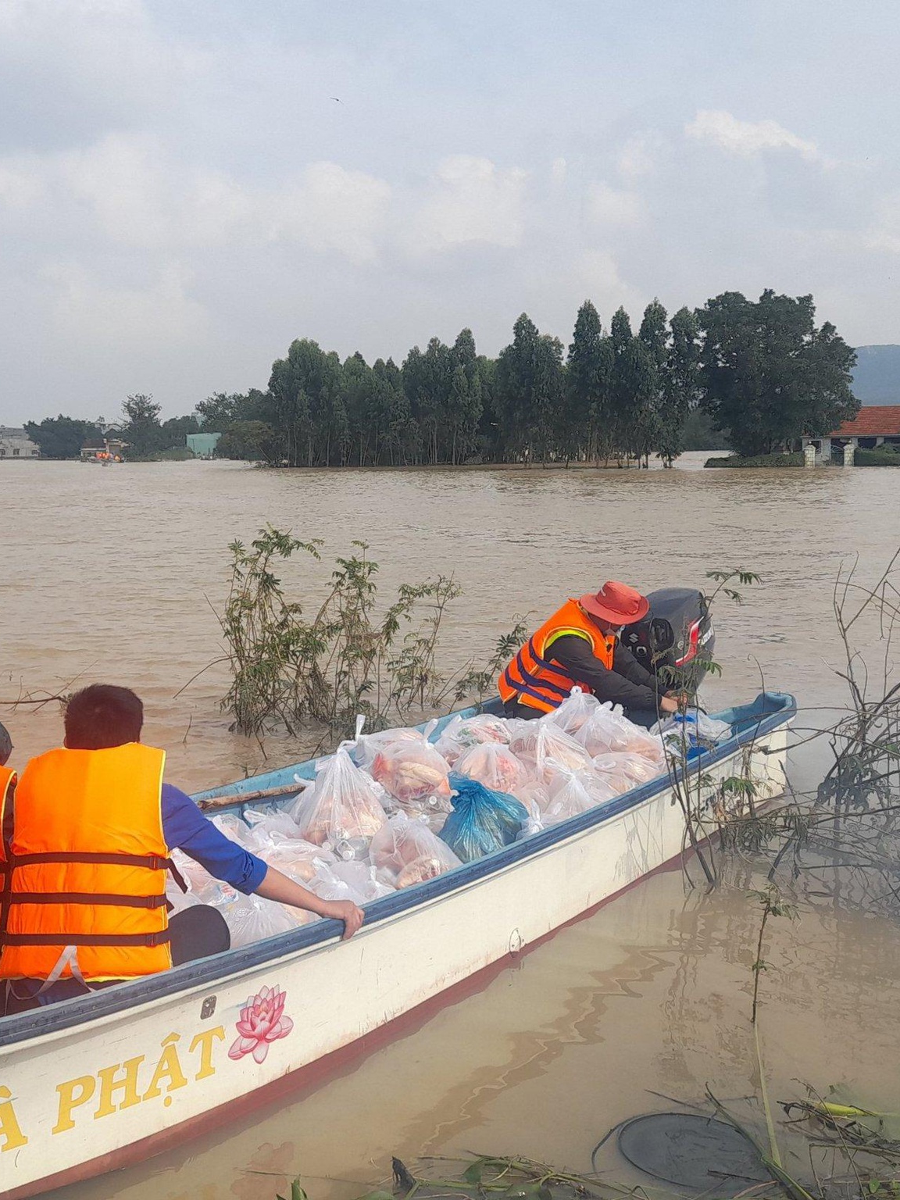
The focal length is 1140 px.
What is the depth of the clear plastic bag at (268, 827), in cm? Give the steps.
Edges: (249, 828), (298, 826)
Actual size ≈ 20.2 cm
Size in pixels = √((298 - 249)² + (828 - 826)²) = 49 px
Distance = focal length · actual size / size in pixels = 1140 · 20.2 / 49 = 470.0 cm
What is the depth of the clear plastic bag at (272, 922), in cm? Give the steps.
Edges: (231, 946), (311, 920)
Actual size ≈ 29.0 cm
Size in pixels = √((311 - 231)² + (946 - 920)²) = 84 px
Distance = focal length · actual size / size in pixels = 1140 · 29.0 / 84 = 393.6 cm
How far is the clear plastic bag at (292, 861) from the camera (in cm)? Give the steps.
Edges: (270, 841), (334, 881)
Actual size ≈ 28.8 cm
Size in pixels = √((334 - 270)² + (881 - 841)²) = 75 px
Distance = focal length · actual size / size in pixels = 1140 · 28.8 / 75 = 437.8 cm
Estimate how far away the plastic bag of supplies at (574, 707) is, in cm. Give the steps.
Edges: (557, 727), (591, 693)
Actual size ≈ 24.6 cm
Size in pixels = √((591 - 557)² + (727 - 693)²) = 48 px
Distance = focal length · actual size / size in pixels = 1140 · 24.6 / 48 = 584.2 cm
